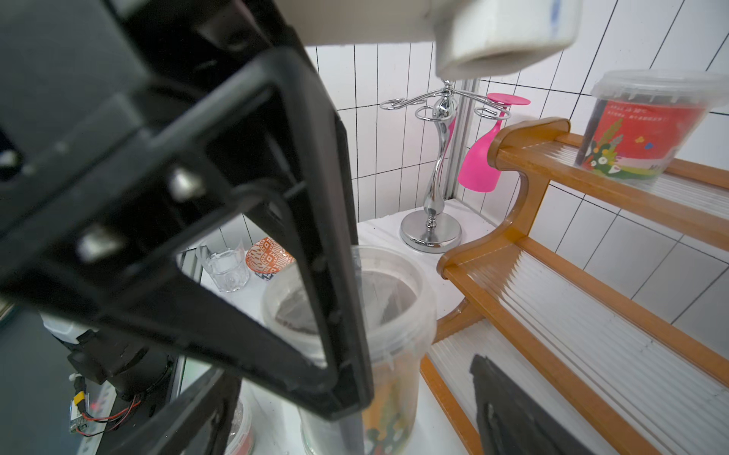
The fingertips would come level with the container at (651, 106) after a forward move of 5in.
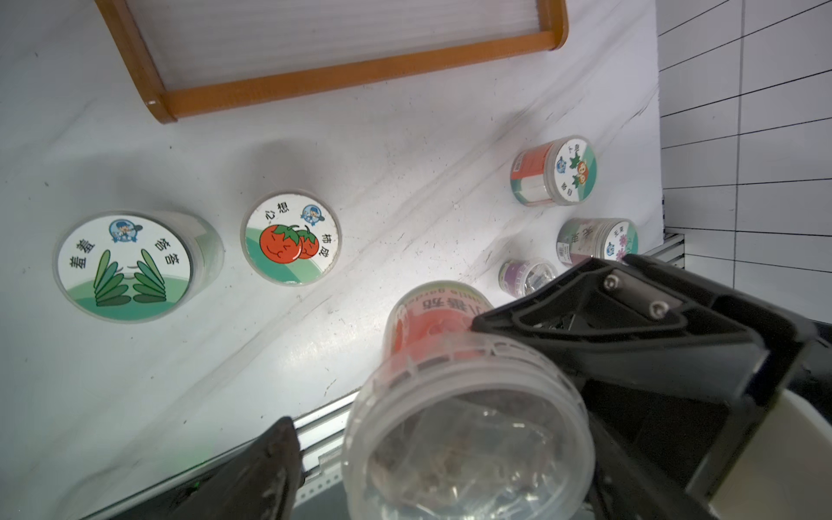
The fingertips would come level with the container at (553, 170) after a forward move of 12in.
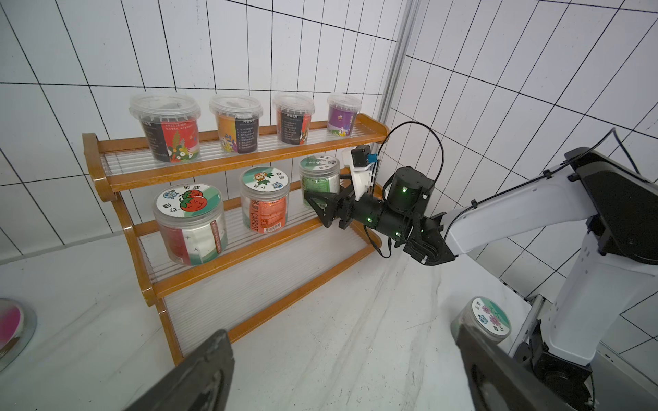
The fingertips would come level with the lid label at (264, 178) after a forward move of 12in.
